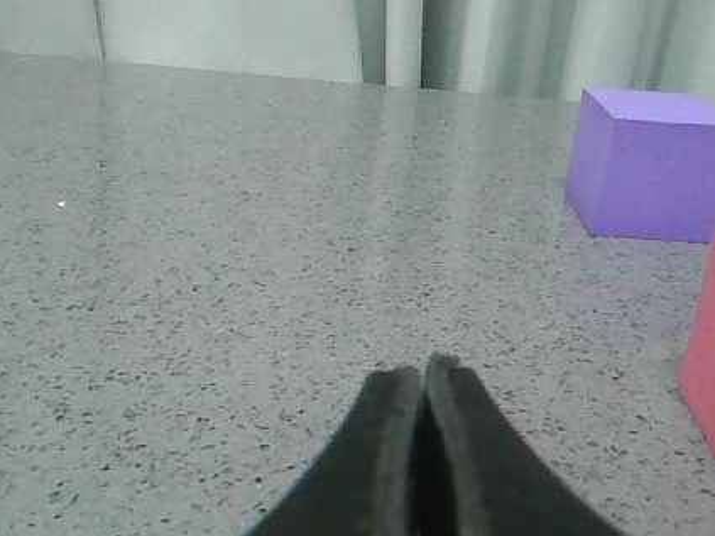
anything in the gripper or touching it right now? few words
Nothing that I can see

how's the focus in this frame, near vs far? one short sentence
The dark shape at the bottom is blurry, while the speckled surface beyond it is reasonably sharp.

So how far away from us is the purple cube at (x=651, y=164) in this picture, in centimetres? Leave out the unit.
37.9

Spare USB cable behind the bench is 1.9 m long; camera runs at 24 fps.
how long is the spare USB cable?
1.9 m

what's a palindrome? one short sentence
A palindrome is a word or phrase that reads the same forwards and backwards, like "level".

Find the distance between the point at (x=51, y=32) and the camera. (in centimetres) Leave out the unit.
63.0

From this vantage point, how far off is the point at (x=75, y=340), in centimetres? Leave out the unit.
29.0

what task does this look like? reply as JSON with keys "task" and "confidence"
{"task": "tabletop manipulation of colored objects, exact goal unclear", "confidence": "low"}

